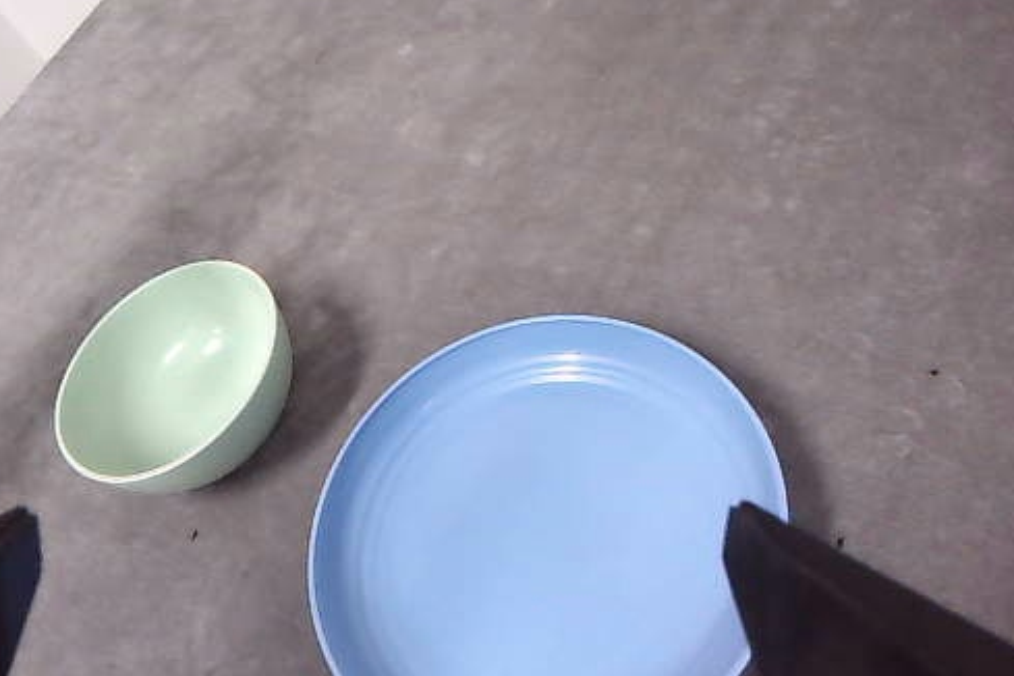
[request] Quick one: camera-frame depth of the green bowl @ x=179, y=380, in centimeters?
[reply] 55.5 centimeters
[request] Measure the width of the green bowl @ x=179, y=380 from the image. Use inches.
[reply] 5.3 inches
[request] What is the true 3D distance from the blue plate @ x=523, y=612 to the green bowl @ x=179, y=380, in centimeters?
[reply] 26.1 centimeters
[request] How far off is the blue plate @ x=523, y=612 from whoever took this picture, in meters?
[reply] 0.383 meters
